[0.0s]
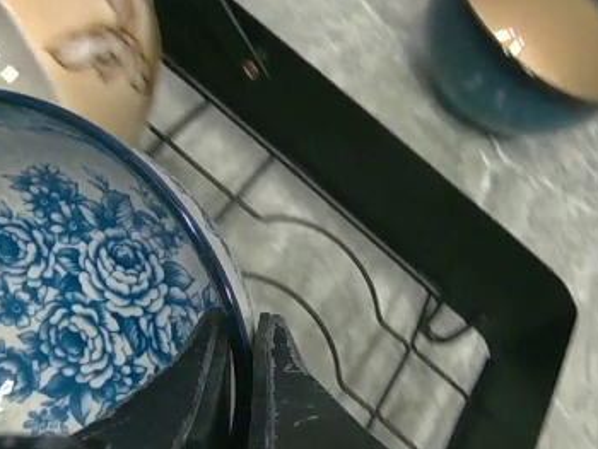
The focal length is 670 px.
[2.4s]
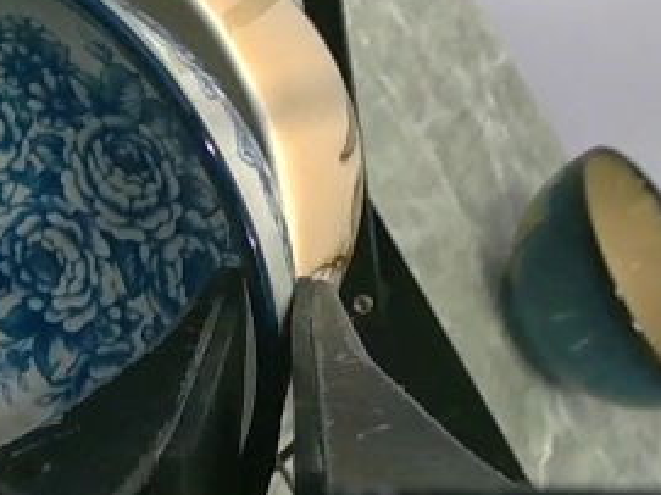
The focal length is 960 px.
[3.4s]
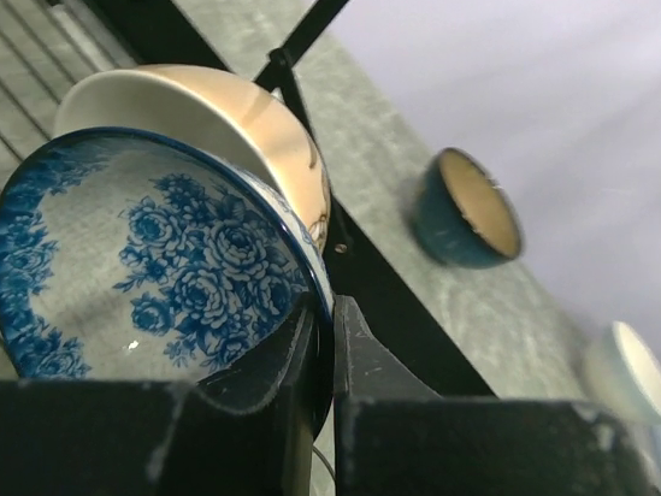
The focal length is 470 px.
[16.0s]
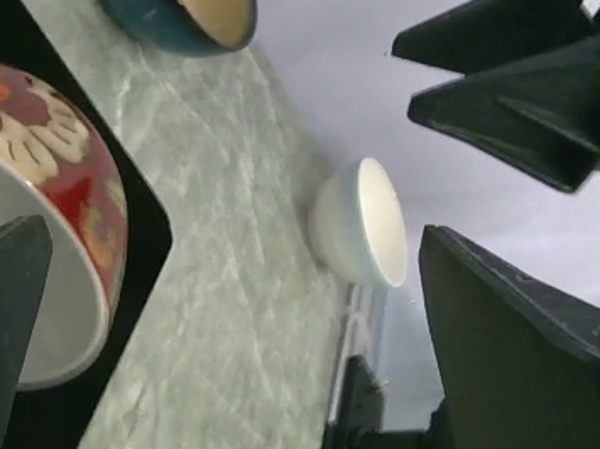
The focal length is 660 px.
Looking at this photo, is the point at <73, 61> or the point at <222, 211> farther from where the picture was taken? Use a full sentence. Given the point at <73, 61> and the point at <222, 211>, the farther one from the lens is the point at <222, 211>.
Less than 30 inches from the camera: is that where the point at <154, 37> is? yes
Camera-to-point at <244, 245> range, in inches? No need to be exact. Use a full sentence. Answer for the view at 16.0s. The distance from the camera to the point at <244, 245> is 20 inches.
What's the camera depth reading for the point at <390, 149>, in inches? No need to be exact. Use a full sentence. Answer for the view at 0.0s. From the lens, the point at <390, 149> is about 10 inches away.
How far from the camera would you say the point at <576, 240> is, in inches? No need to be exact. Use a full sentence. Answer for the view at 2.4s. The point at <576, 240> has a depth from the camera of 16 inches.
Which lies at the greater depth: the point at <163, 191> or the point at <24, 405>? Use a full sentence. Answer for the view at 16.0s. Depth comparison of the point at <163, 191> and the point at <24, 405>: the farther is the point at <163, 191>.
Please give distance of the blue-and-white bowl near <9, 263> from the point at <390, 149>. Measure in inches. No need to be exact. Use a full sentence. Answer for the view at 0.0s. The Euclidean distance from the blue-and-white bowl near <9, 263> to the point at <390, 149> measures 6 inches.
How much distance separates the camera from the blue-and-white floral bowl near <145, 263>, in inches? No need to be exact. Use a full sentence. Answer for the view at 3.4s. From where the picture was taken, the blue-and-white floral bowl near <145, 263> is about 7 inches away.
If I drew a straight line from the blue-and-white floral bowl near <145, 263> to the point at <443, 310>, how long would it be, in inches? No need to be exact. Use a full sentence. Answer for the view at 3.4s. The actual distance between the blue-and-white floral bowl near <145, 263> and the point at <443, 310> is close to 12 inches.
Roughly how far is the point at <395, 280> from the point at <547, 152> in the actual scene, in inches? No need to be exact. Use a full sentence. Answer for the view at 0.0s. The point at <547, 152> lies at a distance from the point at <395, 280> of about 7 inches.
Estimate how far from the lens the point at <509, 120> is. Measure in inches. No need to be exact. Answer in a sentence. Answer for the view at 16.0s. The distance from the camera to the point at <509, 120> comes out to 11 inches.
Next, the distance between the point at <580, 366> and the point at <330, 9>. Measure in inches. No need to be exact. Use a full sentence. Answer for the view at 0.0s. The distance separating the point at <580, 366> and the point at <330, 9> is roughly 9 inches.
